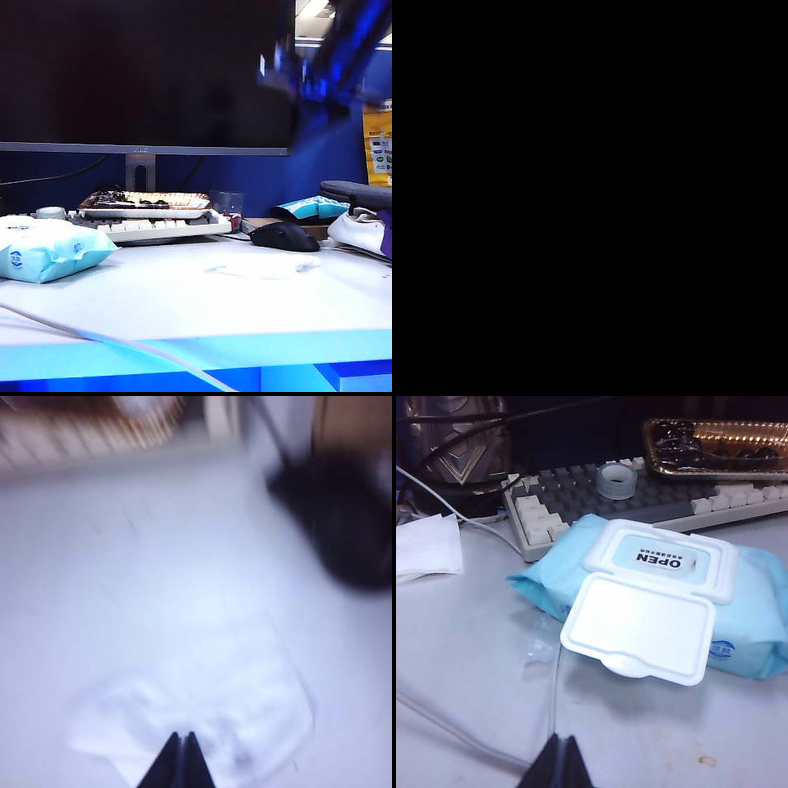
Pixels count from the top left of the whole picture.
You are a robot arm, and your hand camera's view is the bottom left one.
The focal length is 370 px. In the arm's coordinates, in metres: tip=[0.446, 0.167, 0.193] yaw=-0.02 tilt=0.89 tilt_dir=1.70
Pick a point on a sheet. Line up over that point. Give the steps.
Sheet: at (204, 722)
Going straight down, the gripper lands at: (248, 725)
Gap right in the picture: about -0.029 m
Gap up in the picture: about 0.001 m
Picture right, in the arm's axes = (cos(yaw), sin(yaw)) = (cos(-0.02), sin(-0.02)) = (1.000, -0.020)
Picture up, in the arm's axes = (-sin(yaw), cos(yaw)) = (0.020, 1.000)
Move = gap right * picture right + gap up * picture up = -0.029 * (1.000, -0.020) + 0.001 * (0.020, 1.000) = (-0.029, 0.002) m
Target = tip + move = (0.446, 0.167) + (-0.029, 0.002) = (0.417, 0.169) m
Distance to move = sqrt((-0.029)^2 + 0.002^2) = 0.029 m
Lined up to begin with (within 0.02 m)? 0.029 >= 0.02, so no
